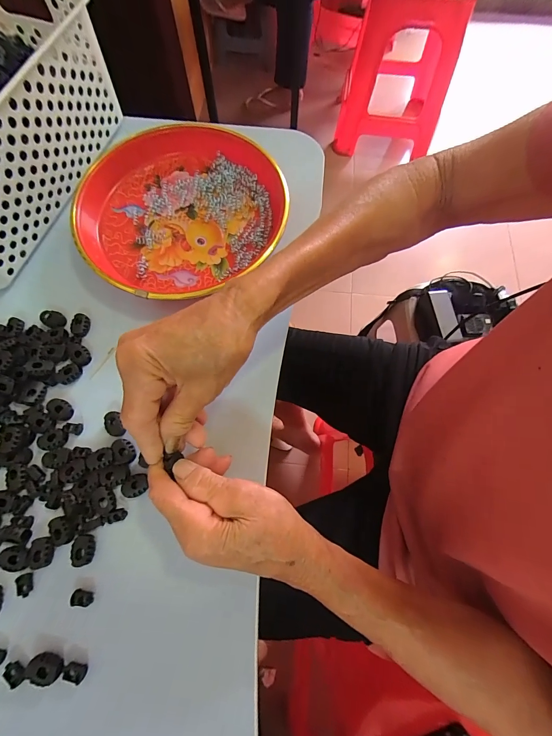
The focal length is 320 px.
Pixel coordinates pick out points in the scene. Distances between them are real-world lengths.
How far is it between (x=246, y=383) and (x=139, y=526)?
5.71 inches

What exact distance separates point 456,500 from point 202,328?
0.24 m

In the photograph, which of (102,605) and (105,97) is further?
(105,97)

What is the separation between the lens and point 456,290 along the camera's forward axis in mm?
771

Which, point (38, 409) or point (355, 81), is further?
point (355, 81)

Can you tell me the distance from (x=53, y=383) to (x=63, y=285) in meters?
0.11

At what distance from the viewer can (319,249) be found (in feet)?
0.76

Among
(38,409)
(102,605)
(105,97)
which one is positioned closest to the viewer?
(102,605)

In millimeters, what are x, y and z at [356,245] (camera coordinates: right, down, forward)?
(64, -97, 254)

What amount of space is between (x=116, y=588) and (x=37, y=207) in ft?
1.18

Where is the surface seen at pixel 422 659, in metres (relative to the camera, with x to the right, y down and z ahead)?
(0.101, 0.201, 0.221)

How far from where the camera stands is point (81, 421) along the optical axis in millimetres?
286

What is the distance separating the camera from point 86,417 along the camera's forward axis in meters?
0.29

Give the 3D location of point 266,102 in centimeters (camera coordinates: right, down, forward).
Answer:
(-4.1, -120.9, 145.8)

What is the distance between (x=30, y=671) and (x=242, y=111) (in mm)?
1938

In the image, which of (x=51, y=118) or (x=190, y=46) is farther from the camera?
(x=190, y=46)

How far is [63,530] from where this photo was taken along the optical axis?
249mm

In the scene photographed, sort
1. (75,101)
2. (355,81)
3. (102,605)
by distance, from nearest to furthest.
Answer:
(102,605), (75,101), (355,81)

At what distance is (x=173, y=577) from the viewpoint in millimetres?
252

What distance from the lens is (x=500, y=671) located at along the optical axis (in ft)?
0.70

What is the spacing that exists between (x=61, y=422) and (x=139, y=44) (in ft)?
5.81

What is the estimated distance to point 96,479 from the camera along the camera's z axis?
0.26 metres

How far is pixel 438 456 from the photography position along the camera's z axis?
0.28m
